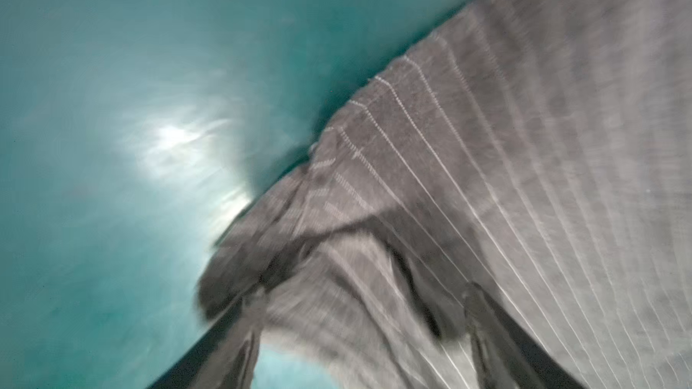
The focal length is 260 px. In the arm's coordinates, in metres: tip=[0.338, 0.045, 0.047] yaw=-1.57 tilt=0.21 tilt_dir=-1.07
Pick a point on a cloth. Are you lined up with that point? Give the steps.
Cloth: at (527, 164)
Where the gripper would land: (349, 248)
Offset right in the image ~ 0.087 m
Offset up in the image ~ 0.034 m
Image right, in the arm's axes = (cos(yaw), sin(yaw)) = (cos(-1.57), sin(-1.57)) = (0.001, -1.000)
Image up, in the arm's axes = (-sin(yaw), cos(yaw)) = (1.000, 0.001)
Move = offset right * image right + offset up * image up = 0.087 * (0.001, -1.000) + 0.034 * (1.000, 0.001) = (0.034, -0.087) m
Goal = tip + move = (0.338, 0.045) + (0.034, -0.087) = (0.372, -0.042) m
Distance to move = sqrt(0.034**2 + (-0.087)**2) = 0.093 m
Lined up (within 0.02 m)? 0.093 >= 0.02, so no
